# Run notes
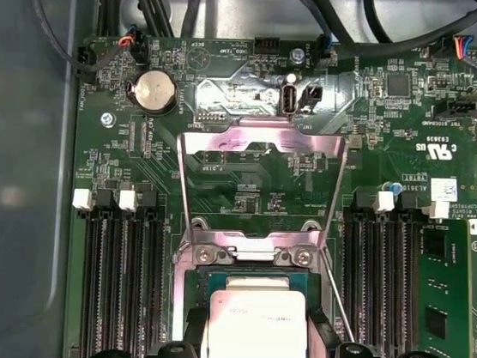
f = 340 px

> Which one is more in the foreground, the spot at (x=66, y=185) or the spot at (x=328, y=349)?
The spot at (x=328, y=349) is closer to the camera.
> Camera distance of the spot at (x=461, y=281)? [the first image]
The camera is 13.5cm from the spot at (x=461, y=281).
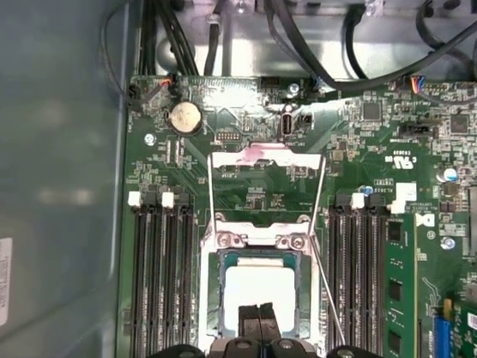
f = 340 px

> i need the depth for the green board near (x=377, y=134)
It's about 22.4cm away.
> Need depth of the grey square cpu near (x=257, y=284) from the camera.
20.9cm.
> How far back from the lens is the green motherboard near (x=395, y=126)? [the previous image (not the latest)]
Depth: 17.1cm.
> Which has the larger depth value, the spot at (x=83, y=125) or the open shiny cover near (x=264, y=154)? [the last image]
The open shiny cover near (x=264, y=154), I'd say.
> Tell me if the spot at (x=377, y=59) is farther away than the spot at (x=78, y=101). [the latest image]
Yes
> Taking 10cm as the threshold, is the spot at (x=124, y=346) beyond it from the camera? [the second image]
Yes
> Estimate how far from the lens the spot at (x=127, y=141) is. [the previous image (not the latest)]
Somewhere near 17.0cm.
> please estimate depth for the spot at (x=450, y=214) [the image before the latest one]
16.8cm, roughly.
